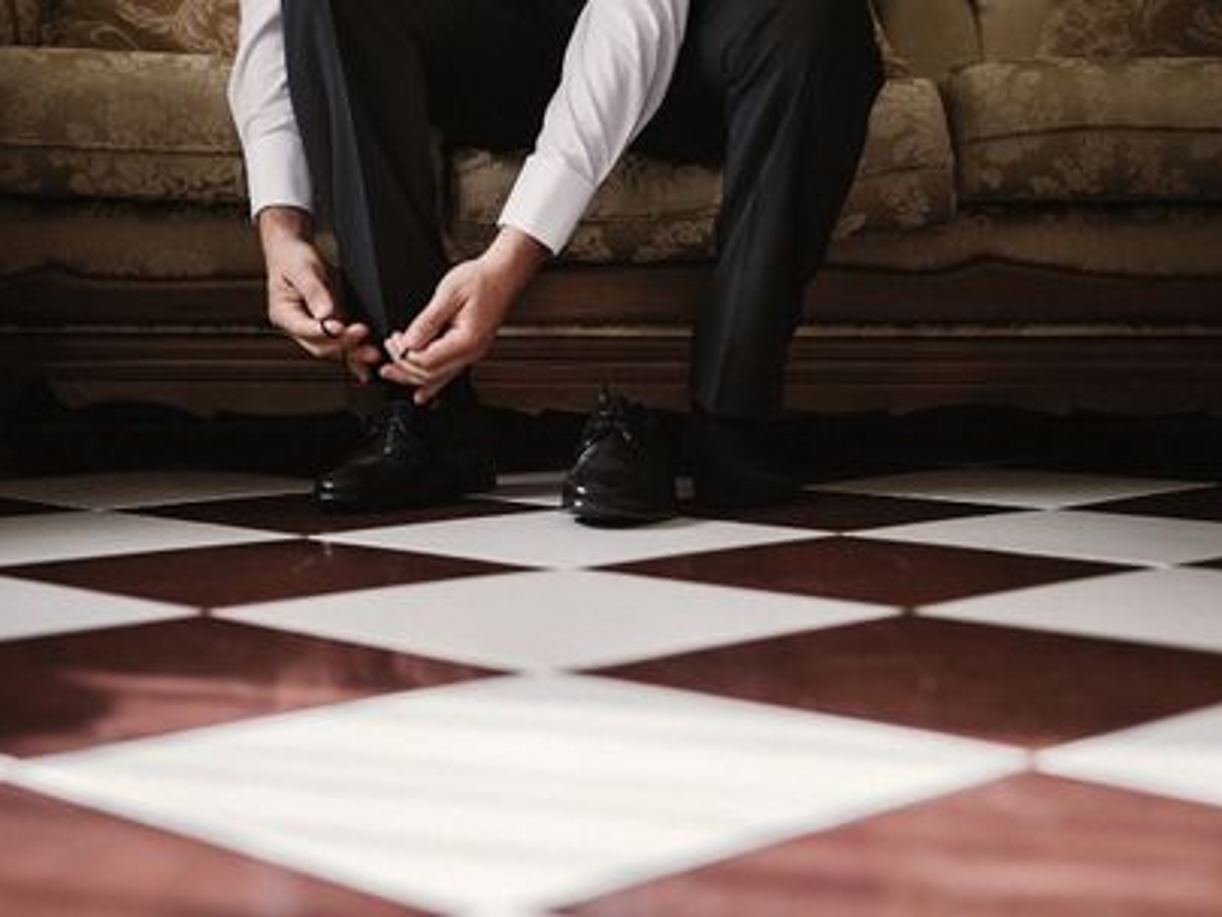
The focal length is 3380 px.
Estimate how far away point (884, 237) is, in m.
3.821
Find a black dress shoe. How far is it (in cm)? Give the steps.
Location: (412, 461)
Edge pixels: (316, 488), (482, 440)
Size in the image = √((482 - 316)² + (488 - 440)²) = 173 px
Real size ≈ 18.1 cm
Distance = focal length × real size / size in the image = 3380 × 18.1 / 173 = 353.6 cm
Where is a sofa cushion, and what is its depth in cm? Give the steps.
Location: (694, 195)
Edge pixels: (452, 225), (948, 158)
Size in the image = √((948 - 452)² + (225 - 158)²) = 501 px
Real size ≈ 55.4 cm
Distance = focal length × real size / size in the image = 3380 × 55.4 / 501 = 373.8 cm
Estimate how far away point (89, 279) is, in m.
3.814
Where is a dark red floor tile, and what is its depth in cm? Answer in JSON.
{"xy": [107, 685], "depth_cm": 258.1}
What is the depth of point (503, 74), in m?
3.598
